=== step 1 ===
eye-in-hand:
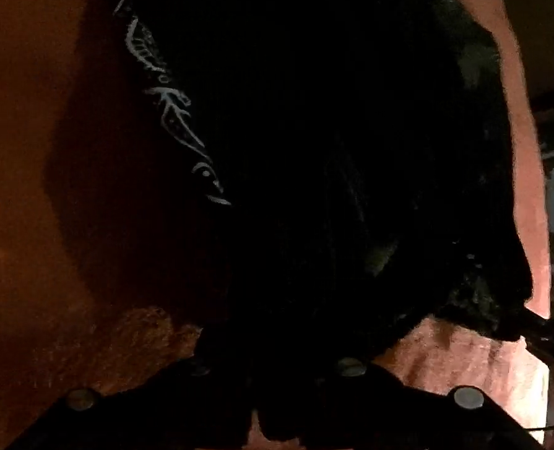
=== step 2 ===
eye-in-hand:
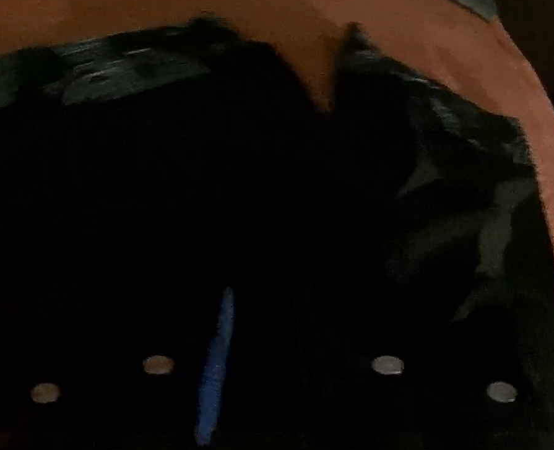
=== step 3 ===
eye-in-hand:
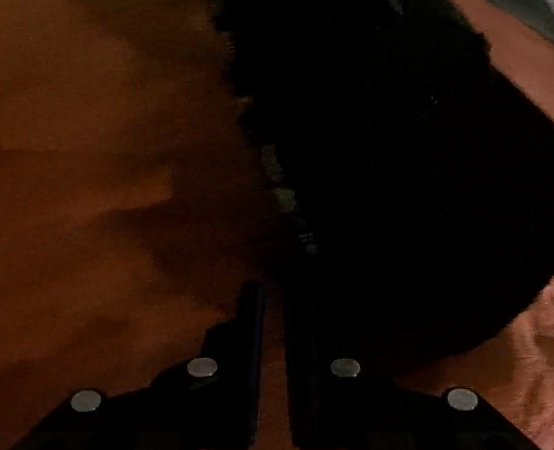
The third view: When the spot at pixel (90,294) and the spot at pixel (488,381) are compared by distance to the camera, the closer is the spot at pixel (90,294).
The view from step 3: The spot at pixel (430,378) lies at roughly 206 millimeters from the camera.
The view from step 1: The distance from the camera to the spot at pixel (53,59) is 125 millimeters.
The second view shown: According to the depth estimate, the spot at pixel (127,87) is 234 millimeters from the camera.
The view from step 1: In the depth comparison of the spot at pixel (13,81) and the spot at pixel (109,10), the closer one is the spot at pixel (13,81).
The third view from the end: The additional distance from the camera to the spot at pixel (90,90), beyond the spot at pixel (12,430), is 35 millimeters.
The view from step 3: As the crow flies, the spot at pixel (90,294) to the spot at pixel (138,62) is 179 millimeters.
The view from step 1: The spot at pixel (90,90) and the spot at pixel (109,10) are 43 millimeters apart.
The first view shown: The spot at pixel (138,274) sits 143 millimeters from the camera.
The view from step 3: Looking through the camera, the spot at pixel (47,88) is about 222 millimeters away.
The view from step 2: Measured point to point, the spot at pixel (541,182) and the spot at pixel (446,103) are 192 millimeters apart.
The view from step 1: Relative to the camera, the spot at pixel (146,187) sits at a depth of 149 millimeters.
